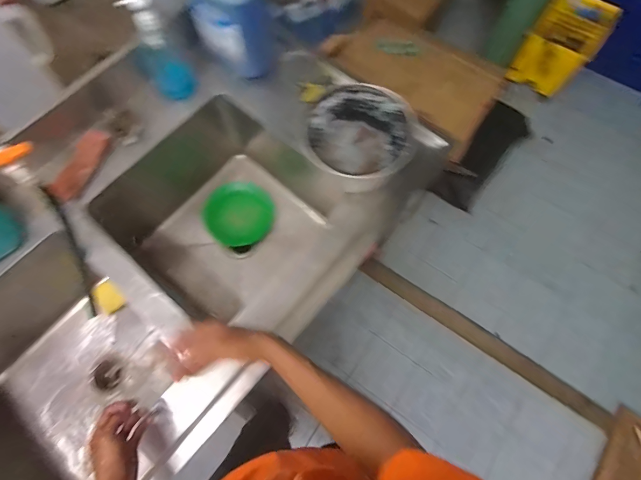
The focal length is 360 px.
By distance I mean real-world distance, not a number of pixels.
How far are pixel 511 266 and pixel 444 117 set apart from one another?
74.3cm

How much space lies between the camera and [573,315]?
162.8 cm

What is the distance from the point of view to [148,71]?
2.830ft

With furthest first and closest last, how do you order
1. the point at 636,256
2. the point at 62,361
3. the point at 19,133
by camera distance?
the point at 636,256, the point at 62,361, the point at 19,133

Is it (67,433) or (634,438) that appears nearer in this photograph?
(67,433)

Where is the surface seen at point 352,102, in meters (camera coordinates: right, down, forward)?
(0.073, -0.317, 0.824)

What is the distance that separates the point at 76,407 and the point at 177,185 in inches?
25.65

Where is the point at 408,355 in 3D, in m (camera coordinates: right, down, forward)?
(0.341, 0.447, 1.448)

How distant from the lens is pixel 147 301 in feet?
3.384

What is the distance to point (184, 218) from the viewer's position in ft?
3.614

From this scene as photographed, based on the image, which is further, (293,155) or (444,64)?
(444,64)

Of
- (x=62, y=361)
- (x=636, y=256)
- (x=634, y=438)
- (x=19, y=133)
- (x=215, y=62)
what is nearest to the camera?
(x=19, y=133)

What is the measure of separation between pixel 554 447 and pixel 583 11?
176.9cm

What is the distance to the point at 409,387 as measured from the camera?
1457 millimetres

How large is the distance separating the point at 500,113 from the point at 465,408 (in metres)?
1.174

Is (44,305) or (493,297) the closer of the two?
(44,305)

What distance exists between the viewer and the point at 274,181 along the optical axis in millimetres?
1216

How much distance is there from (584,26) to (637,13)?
1.411 feet

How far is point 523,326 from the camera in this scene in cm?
165.9

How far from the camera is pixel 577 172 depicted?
1934 mm

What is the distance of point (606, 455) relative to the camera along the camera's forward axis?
54.87 inches

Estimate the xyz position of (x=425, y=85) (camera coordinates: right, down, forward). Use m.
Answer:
(0.416, -0.615, 1.433)

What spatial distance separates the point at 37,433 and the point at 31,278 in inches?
16.30
